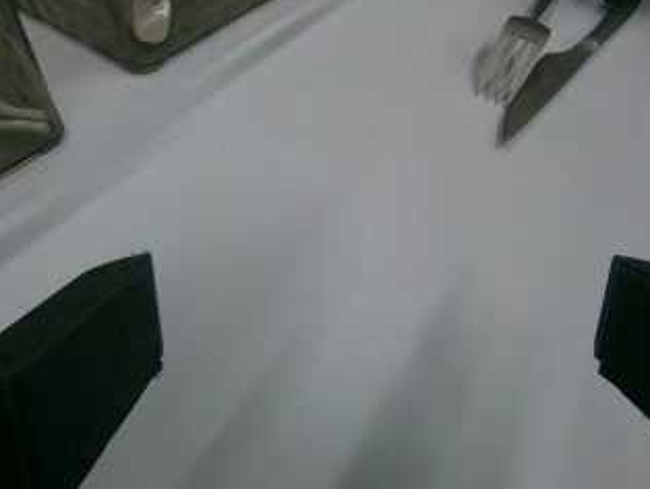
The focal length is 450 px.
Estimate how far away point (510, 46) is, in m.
0.232
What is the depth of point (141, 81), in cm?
20.3
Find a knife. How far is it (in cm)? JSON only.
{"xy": [557, 67], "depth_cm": 25.7}
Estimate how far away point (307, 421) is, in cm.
13.0
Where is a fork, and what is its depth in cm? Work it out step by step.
Pixel: (506, 67)
Endpoints: (502, 33), (538, 54)
Span in the image = √((538 - 502)² + (54 - 33)²) = 42 px
Physical span ≈ 2.2 cm
Depth = focal length · physical span / span in the image = 450 · 2.2 / 42 = 23.6 cm
